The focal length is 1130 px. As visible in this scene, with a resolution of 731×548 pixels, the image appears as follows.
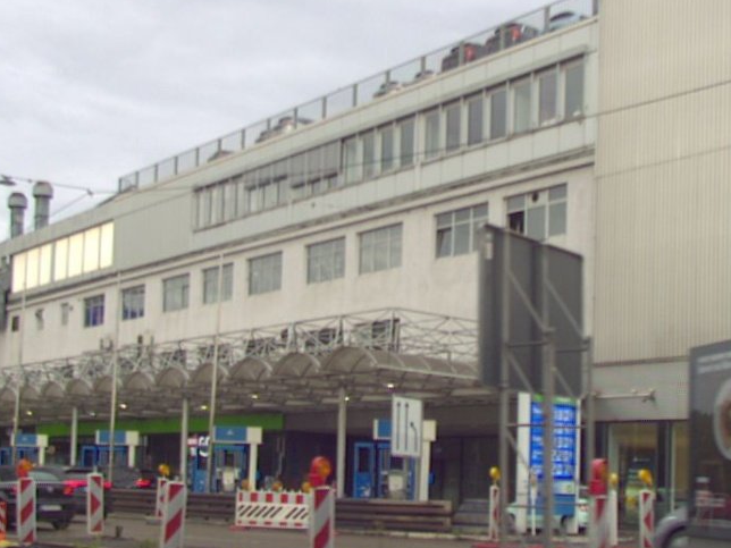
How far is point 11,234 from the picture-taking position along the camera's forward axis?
253ft

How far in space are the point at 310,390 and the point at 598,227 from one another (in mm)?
11564

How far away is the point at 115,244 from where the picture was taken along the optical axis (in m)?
64.3

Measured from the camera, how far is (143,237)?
6183 centimetres

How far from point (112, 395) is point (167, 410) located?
9617 millimetres

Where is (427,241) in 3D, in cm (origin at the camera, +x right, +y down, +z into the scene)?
(234, -119, 4415)

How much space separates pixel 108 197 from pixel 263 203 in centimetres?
1605

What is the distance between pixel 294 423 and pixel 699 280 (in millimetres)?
20438

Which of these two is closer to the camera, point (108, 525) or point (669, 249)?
point (108, 525)

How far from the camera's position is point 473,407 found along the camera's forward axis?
40661 mm

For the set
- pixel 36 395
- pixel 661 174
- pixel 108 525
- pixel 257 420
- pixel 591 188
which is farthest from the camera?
pixel 257 420

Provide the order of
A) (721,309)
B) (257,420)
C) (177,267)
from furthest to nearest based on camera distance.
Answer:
(177,267) → (257,420) → (721,309)

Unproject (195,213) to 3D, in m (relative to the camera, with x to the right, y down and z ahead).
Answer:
(-8.72, -2.90, 58.46)

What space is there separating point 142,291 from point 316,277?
15.3 metres

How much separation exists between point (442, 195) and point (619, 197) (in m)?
8.58

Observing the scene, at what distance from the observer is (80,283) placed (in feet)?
219

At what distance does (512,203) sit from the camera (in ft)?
146

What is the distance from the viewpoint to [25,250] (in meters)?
74.6

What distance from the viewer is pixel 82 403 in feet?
166

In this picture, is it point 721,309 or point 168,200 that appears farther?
point 168,200

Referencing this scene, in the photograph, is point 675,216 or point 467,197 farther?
point 467,197

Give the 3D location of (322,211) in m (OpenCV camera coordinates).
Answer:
(-1.89, -2.56, 49.60)

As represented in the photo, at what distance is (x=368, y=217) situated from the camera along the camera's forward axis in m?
47.1
